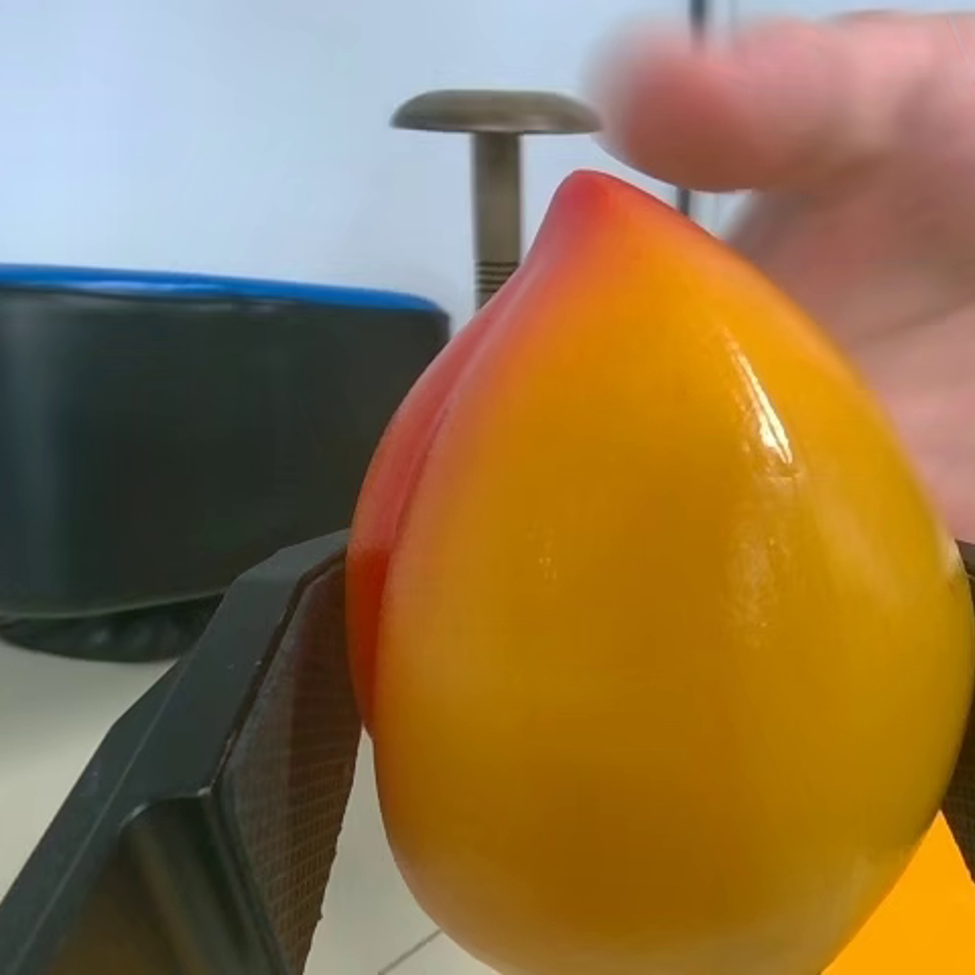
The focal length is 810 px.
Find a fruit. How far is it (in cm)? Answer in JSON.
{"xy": [659, 608], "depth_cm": 6.3}
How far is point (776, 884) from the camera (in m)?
0.065
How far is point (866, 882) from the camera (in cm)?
7.0
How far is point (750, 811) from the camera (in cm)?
6.3
